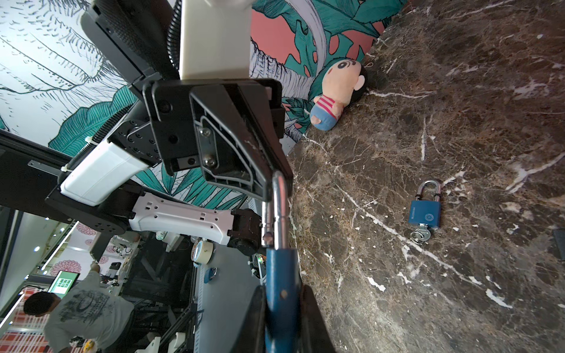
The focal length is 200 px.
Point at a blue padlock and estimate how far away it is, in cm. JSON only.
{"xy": [424, 210], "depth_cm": 29.5}
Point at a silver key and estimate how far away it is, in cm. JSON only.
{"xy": [420, 236], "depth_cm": 29.3}
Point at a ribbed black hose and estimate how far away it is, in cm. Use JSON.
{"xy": [77, 159], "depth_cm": 28.9}
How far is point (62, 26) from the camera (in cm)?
44.1
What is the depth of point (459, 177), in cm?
29.0
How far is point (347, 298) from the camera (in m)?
0.343
